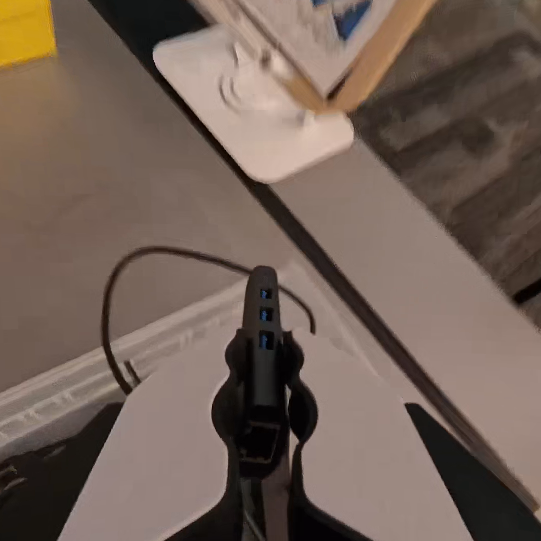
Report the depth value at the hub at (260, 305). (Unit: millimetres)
Looks like 141 mm.

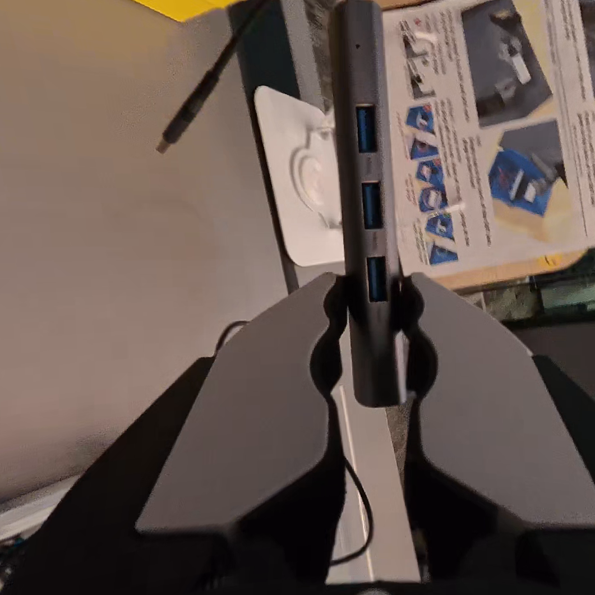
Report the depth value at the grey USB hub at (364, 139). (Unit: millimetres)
Looks like 118 mm.

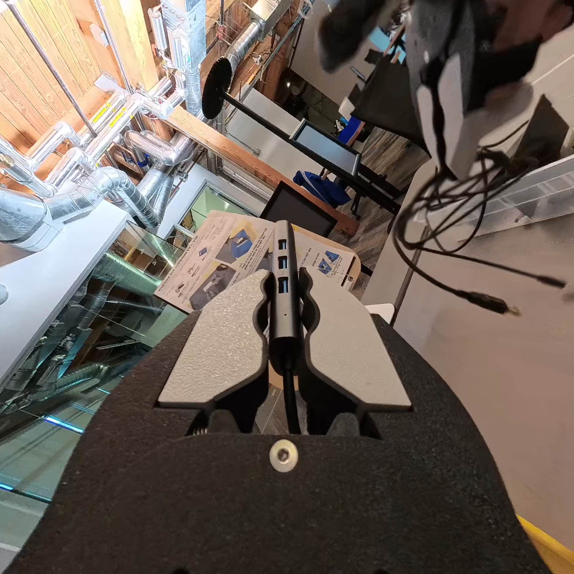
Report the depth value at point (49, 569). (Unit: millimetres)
Looks like 36 mm.

